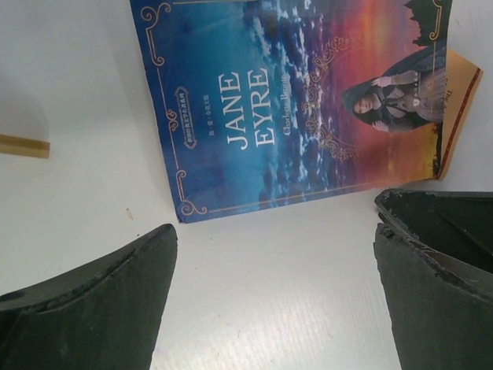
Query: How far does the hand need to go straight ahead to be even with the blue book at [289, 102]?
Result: approx. 11.2 cm
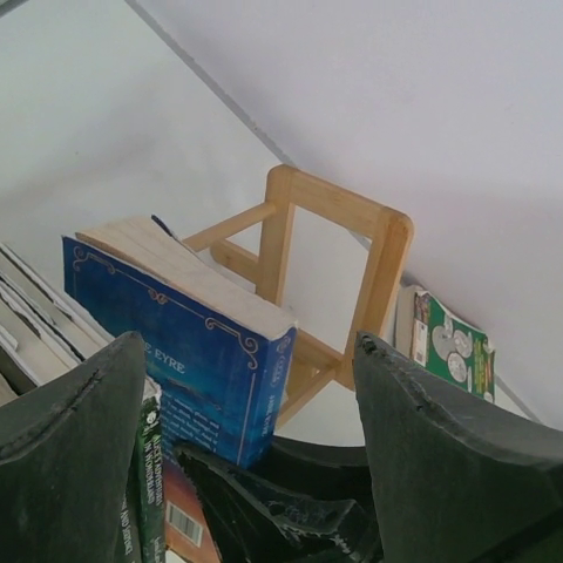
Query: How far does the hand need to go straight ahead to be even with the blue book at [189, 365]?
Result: approx. 5.4 cm
